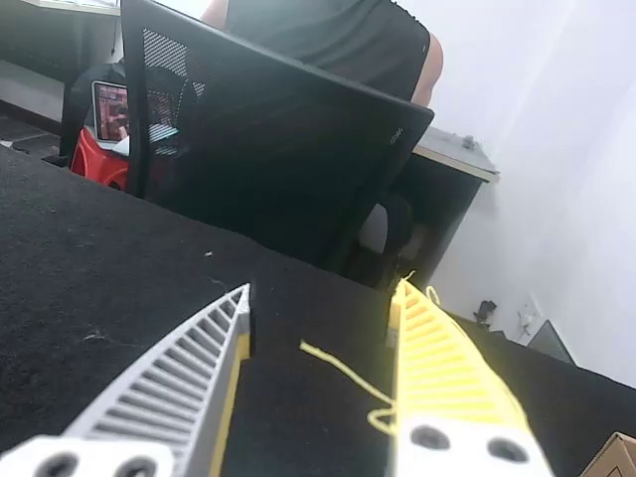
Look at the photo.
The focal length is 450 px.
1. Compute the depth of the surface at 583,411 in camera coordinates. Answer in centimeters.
42.1 centimeters
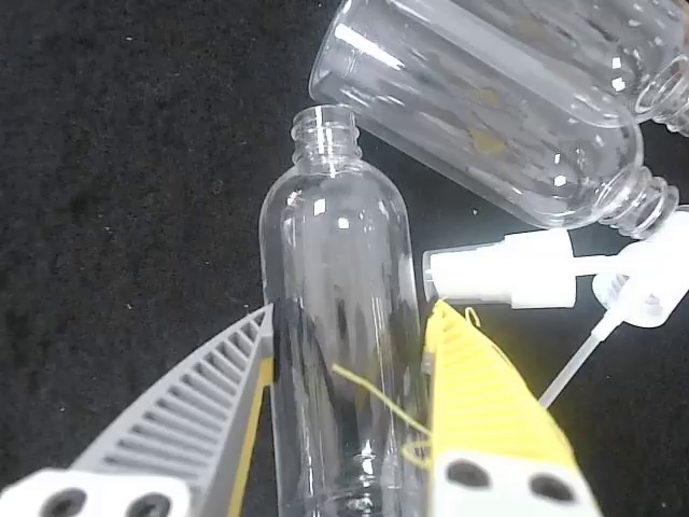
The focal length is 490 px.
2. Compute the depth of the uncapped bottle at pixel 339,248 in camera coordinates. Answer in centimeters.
12.5 centimeters
